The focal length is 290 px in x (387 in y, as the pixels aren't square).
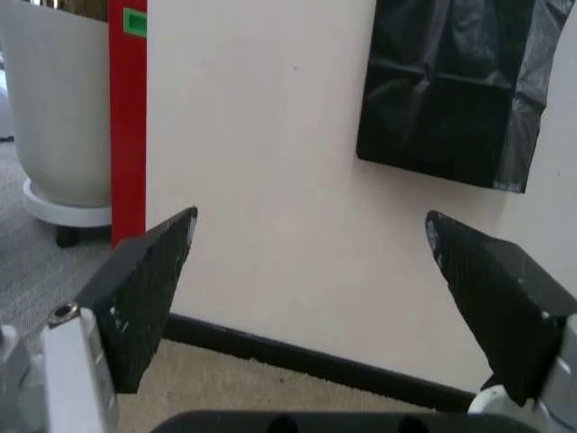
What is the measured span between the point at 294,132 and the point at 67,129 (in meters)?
0.644

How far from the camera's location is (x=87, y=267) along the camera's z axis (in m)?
0.838

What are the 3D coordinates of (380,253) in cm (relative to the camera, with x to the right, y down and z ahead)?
(18.8, 5.4, 60.2)

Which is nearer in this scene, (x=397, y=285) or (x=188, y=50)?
(x=188, y=50)

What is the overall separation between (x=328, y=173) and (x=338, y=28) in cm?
19.3

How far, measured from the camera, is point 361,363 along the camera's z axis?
0.673 m

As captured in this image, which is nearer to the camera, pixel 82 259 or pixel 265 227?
pixel 265 227

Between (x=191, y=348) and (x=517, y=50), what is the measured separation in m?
0.744

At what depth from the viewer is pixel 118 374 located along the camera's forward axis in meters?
0.079

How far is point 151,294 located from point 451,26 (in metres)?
0.519

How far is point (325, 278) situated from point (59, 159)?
765 millimetres

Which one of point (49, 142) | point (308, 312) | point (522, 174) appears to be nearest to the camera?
point (522, 174)

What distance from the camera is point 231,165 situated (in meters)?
0.582

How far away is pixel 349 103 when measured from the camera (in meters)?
0.535

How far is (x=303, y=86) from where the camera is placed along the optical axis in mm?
534

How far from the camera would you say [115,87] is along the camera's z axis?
0.701m

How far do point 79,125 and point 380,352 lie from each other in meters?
0.877

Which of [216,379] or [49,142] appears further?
[49,142]

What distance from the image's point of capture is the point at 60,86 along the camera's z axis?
2.421 feet

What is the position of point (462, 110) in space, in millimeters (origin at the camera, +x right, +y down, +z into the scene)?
(274, -126, 458)

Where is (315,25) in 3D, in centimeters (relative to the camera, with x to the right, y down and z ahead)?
(4.8, -25.0, 50.8)

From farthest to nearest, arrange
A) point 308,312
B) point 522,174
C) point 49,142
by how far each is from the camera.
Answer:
1. point 49,142
2. point 308,312
3. point 522,174

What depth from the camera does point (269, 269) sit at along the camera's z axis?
2.075 feet
